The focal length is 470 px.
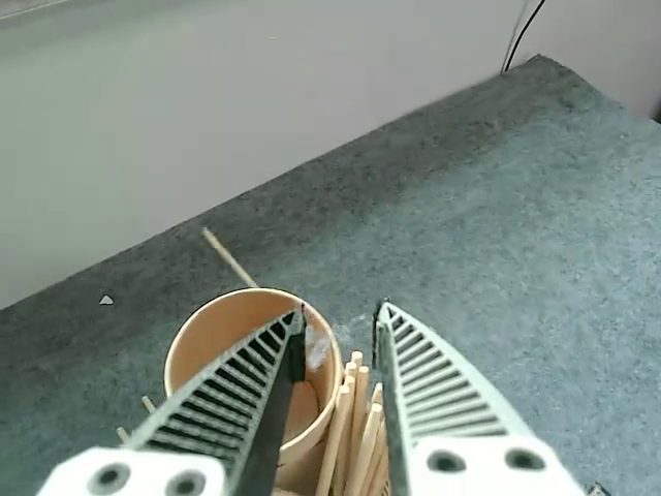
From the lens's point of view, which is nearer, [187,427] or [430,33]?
[187,427]

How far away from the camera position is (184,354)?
210mm

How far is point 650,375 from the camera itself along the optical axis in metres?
0.377

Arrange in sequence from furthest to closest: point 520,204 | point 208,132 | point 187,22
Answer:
point 520,204 > point 208,132 > point 187,22

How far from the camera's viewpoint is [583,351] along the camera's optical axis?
1.289ft

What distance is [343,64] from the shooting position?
47.6cm

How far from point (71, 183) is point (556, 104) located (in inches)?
22.07

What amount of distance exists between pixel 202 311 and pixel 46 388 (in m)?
0.255

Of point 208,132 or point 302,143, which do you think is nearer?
point 208,132

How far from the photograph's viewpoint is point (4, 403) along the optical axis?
0.373 metres

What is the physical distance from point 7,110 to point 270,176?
25.1 centimetres

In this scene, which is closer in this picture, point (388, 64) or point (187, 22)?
point (187, 22)

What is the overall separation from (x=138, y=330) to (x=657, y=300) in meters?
0.464

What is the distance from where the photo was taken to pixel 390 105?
55.9 centimetres

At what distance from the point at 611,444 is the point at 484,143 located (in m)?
0.345

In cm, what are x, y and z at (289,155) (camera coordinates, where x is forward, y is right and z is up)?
(51.6, -4.4, 10.2)

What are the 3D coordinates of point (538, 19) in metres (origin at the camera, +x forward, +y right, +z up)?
(0.613, 0.274, 0.299)

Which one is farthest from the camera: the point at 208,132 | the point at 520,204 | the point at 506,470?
the point at 520,204

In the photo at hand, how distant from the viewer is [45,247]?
413 millimetres

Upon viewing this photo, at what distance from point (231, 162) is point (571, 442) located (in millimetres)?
384

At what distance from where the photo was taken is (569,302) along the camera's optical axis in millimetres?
422

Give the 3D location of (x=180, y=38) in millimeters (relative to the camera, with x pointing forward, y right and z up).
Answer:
(364, -116, 162)

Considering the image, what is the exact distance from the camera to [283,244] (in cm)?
47.0
